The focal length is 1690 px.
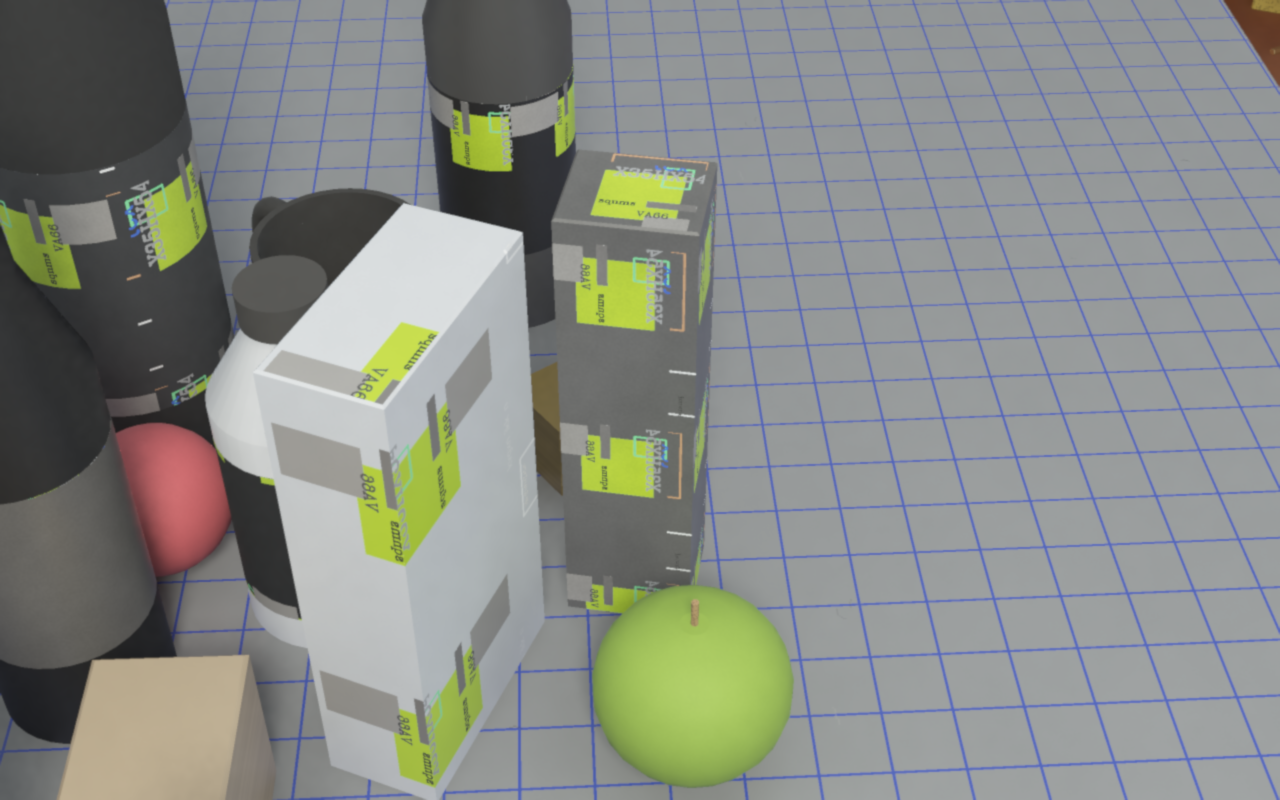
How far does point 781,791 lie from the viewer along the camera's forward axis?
1.852 feet

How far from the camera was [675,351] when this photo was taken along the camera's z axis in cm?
53.6

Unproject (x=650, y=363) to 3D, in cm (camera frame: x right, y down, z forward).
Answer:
(0.3, -1.2, 54.1)

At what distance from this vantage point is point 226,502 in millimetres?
622

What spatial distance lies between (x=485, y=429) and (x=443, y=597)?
53 mm

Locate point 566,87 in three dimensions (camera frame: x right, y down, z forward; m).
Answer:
(-0.030, -0.127, 0.688)

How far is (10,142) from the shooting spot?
1.856ft

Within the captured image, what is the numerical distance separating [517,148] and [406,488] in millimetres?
250

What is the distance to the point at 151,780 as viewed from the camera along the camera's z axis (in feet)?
1.617

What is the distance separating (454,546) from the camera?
51.7 cm

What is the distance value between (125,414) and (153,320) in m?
0.045

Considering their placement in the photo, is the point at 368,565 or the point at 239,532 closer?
the point at 368,565

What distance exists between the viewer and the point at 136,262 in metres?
0.604

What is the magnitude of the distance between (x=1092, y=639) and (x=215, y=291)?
35.2 centimetres

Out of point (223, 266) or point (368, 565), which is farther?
point (223, 266)

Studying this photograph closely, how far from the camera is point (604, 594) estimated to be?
617 mm

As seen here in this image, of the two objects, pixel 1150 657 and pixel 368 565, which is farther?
pixel 1150 657
